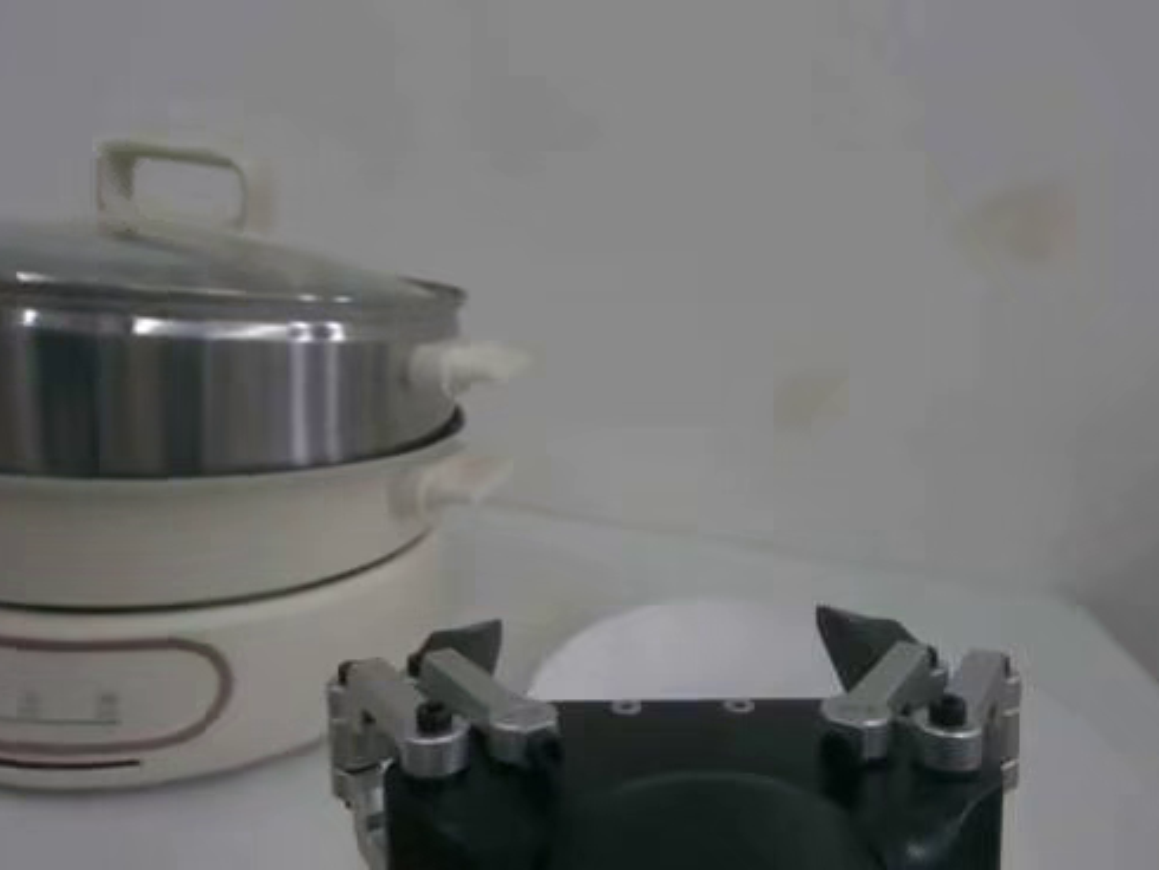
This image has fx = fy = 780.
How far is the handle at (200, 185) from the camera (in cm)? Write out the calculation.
Actual size: about 8.8 cm
Opposite edges: (95, 185), (268, 185)
Size in the image = 268 - 95 = 173 px
Distance from the camera = focal length * actual size / size in the image = 780 * 8.8 / 173 = 39.7 cm
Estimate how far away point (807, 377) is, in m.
0.70
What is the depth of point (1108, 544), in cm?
69.0
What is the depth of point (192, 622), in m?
0.33
